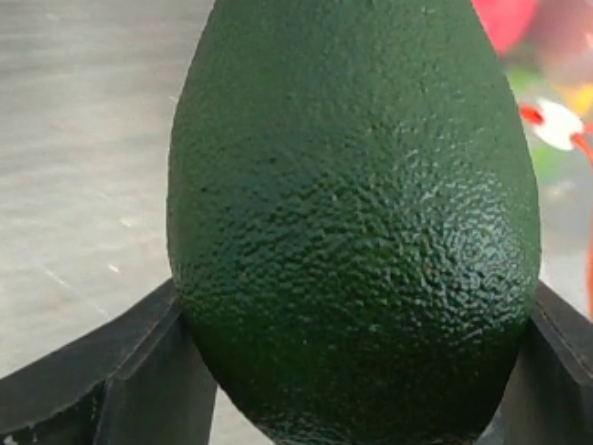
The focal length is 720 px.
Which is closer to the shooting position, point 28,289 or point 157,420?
point 157,420

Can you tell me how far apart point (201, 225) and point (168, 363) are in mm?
20

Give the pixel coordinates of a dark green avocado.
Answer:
(354,155)

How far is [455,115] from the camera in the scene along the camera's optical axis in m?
0.097

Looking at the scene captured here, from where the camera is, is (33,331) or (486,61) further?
(33,331)

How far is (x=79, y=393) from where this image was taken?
3.22 inches

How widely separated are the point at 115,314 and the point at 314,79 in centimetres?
28.2

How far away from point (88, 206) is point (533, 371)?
270 millimetres

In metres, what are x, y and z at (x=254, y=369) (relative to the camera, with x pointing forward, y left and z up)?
(0.105, 0.006, -0.021)

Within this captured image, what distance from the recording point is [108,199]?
1.124 feet

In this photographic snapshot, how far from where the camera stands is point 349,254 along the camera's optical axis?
96 mm

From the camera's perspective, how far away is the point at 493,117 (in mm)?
101

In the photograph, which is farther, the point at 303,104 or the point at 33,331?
the point at 33,331

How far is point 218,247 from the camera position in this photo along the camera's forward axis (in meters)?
0.103

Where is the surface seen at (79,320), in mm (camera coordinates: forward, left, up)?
(346, 100, -45)

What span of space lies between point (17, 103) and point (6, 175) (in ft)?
0.103

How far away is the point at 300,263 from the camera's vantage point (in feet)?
0.320

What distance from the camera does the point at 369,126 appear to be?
9.5cm
